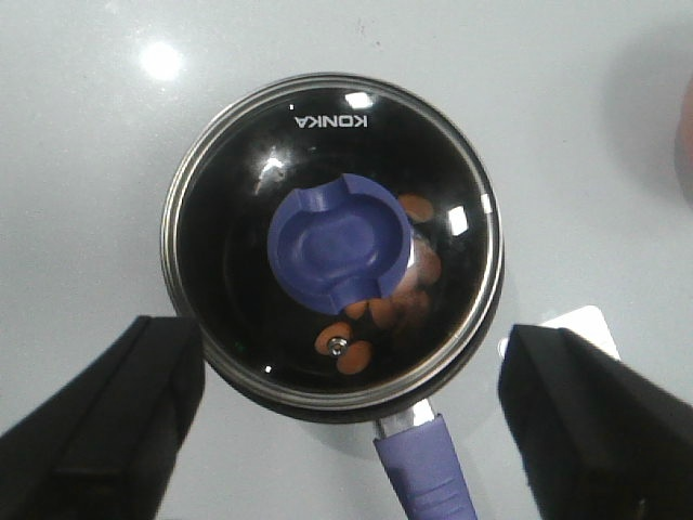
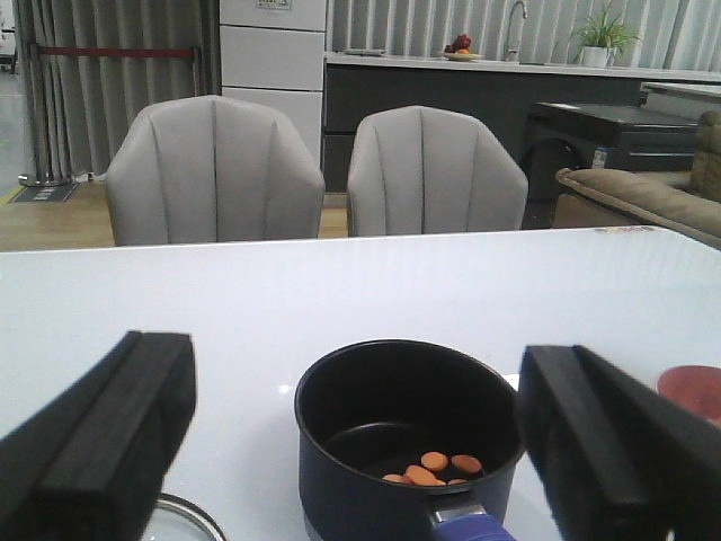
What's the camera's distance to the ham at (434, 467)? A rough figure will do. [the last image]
18 inches
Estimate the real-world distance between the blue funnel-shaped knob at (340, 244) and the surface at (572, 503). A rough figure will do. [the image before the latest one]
6 inches
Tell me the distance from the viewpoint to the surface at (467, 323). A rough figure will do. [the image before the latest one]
11 inches
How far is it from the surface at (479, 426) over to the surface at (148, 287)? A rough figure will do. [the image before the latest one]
9 inches
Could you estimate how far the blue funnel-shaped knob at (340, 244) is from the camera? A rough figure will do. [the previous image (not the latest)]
9 inches
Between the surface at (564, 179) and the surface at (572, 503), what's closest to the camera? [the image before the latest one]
the surface at (572, 503)
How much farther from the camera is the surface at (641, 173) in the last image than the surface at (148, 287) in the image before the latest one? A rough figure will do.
65 inches
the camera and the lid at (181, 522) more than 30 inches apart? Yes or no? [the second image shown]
no
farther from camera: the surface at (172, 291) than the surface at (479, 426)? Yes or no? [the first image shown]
no
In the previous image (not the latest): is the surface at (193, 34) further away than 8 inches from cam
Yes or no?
yes
